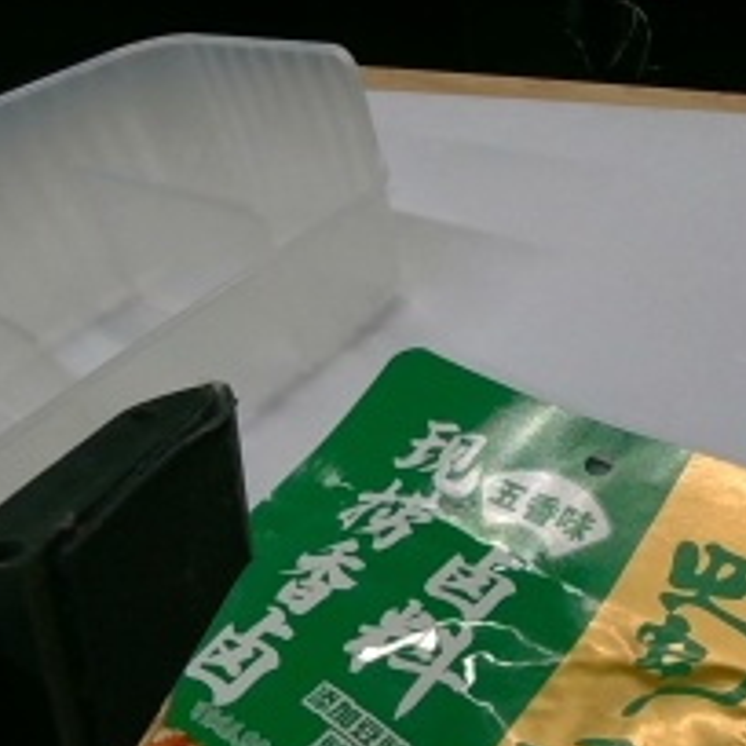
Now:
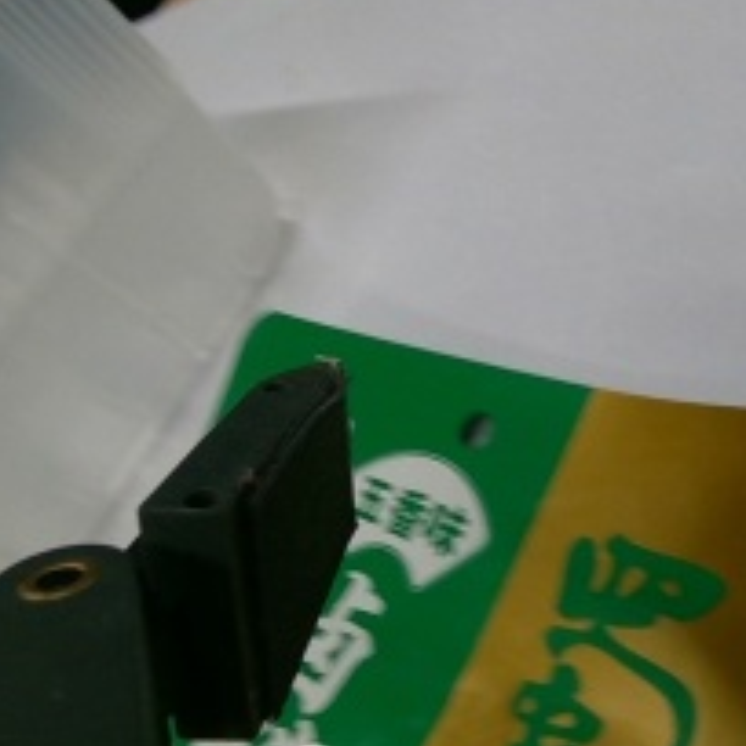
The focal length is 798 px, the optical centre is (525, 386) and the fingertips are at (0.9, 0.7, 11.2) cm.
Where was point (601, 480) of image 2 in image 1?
[700, 509]
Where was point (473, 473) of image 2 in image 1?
[596, 491]
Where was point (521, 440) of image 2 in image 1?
[635, 475]
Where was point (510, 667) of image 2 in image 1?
[632, 612]
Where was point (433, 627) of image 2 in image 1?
[566, 583]
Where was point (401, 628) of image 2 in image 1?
[538, 581]
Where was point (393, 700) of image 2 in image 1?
[534, 623]
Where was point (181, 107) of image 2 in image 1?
[372, 191]
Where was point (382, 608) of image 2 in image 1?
[521, 567]
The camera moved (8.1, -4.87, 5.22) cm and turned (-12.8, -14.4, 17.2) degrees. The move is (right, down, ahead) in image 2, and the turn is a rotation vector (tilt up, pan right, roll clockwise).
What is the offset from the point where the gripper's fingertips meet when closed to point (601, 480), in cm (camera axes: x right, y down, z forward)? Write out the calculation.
Same point in image 1: (700, 509)
Lens distortion: small
Without the rotation = (700, 509) rotated by (12.8, 14.4, -17.2) degrees = (929, 240)
Shift in x = 929 - 601 = 328 px
Pixels from centre = 929 - 525 = 404 px
Depth = (focal length * move right - pixels from centre * move ahead) / shift = (798 * 8.1 - 404 * 5.22) / 328 = (6463.8 - 2108.88) / 328 = 4354.92 / 328 = 13.3 cm
Right of the camera = (x - centre x) * depth / focal length = (601 - 525) * 13.3 / 798 = 1.3 cm
Down from the camera = (y - centre y) * depth / focal length = (480 - 386) * 13.3 / 798 = 1.6 cm
From the fingertips = (right, down, depth) - fingertips = (1.3, 1.6, 13.3) - (0.9, 0.7, 11.2) = (0.4, 0.9, 2.1) cm
Between the fingers? no
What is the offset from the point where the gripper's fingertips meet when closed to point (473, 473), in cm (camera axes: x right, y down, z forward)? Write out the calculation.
Same point in image 1: (596, 491)
Lens distortion: small
Without the rotation = (596, 491) rotated by (12.8, 14.4, -17.2) degrees = (808, 256)
Shift in x = 808 - 473 = 335 px
Pixels from centre = 808 - 525 = 283 px
Depth = (focal length * move right - pixels from centre * move ahead) / shift = (798 * 8.1 - 283 * 5.22) / 335 = (6463.8 - 1477.26) / 335 = 4986.54 / 335 = 14.9 cm
Right of the camera = (x - centre x) * depth / focal length = (473 - 525) * 14.9 / 798 = -1.0 cm
Down from the camera = (y - centre y) * depth / focal length = (473 - 386) * 14.9 / 798 = 1.6 cm
From the fingertips = (right, down, depth) - fingertips = (-1.0, 1.6, 14.9) - (0.9, 0.7, 11.2) = (-1.9, 0.9, 3.7) cm
Between the fingers? no
